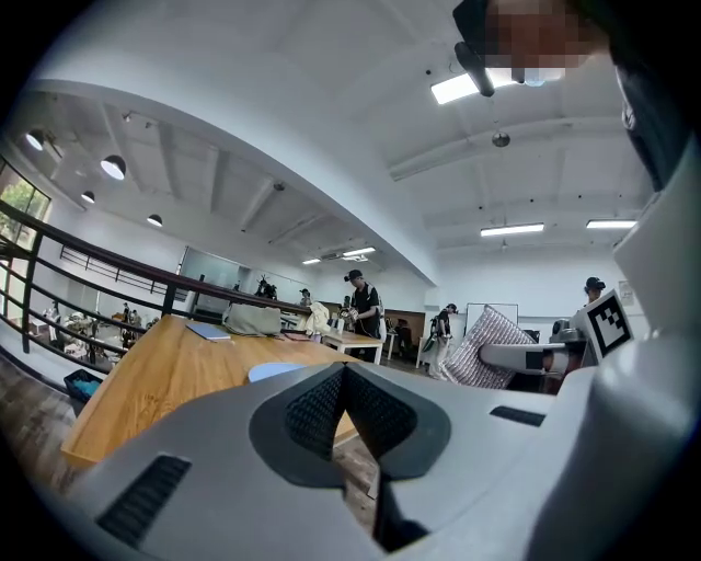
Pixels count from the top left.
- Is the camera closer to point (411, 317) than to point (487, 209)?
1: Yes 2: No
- 2
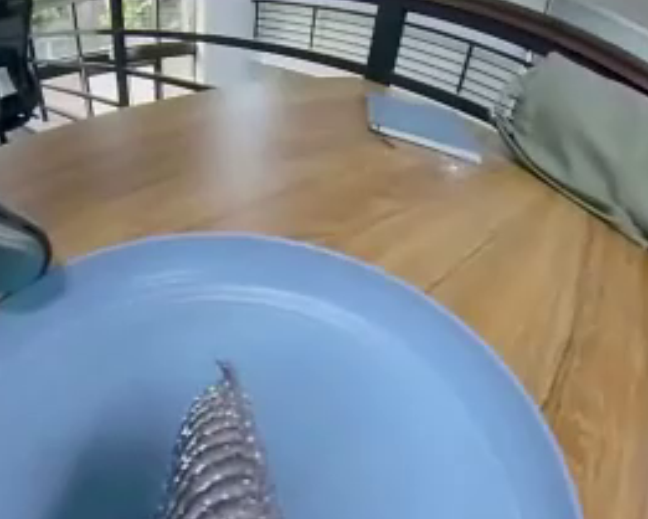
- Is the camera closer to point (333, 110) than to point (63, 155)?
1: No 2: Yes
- 1
